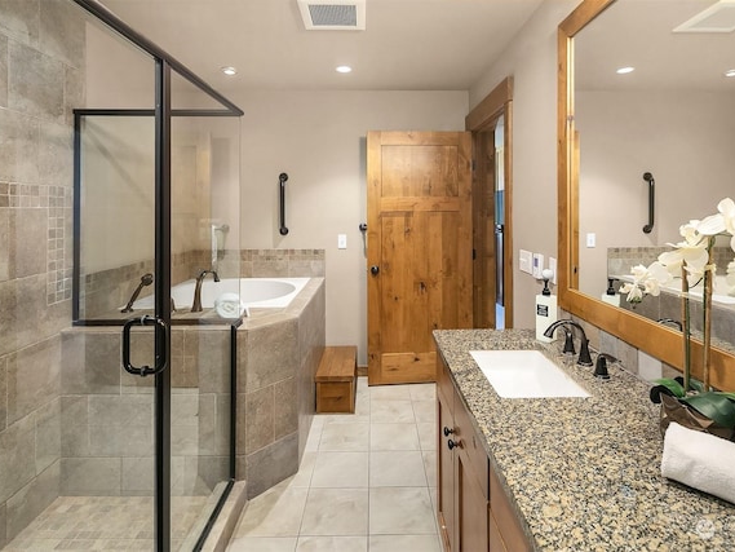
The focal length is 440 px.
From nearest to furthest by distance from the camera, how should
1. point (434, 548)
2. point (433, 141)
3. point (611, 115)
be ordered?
point (611, 115), point (434, 548), point (433, 141)

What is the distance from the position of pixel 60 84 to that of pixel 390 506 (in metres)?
2.49

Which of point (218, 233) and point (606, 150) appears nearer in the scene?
point (606, 150)

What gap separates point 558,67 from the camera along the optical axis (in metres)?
1.99

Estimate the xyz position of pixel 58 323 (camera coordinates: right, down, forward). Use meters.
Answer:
(-1.38, 0.21, 2.02)

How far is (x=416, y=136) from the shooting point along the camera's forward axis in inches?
150

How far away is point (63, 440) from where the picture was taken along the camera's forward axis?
6.49ft

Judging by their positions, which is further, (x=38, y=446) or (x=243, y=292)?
(x=243, y=292)

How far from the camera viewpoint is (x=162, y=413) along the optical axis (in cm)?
169

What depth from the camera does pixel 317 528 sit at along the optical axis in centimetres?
204

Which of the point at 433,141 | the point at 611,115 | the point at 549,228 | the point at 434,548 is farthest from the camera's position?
the point at 433,141

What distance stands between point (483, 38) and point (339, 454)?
2778mm

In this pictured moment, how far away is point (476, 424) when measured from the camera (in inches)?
44.3

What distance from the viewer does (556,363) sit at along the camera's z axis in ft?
5.28

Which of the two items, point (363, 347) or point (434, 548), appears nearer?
point (434, 548)

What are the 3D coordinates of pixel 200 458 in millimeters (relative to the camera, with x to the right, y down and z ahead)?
(-755, 828, 2033)

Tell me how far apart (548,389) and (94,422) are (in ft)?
6.35

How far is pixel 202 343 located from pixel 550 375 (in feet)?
4.96

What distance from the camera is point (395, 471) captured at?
2.49 meters

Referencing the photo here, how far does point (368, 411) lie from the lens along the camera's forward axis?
3.34m

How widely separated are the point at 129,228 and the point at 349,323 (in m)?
2.46

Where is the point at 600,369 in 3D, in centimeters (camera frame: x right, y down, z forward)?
(77, 31, 144)

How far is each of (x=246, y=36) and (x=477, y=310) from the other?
281cm
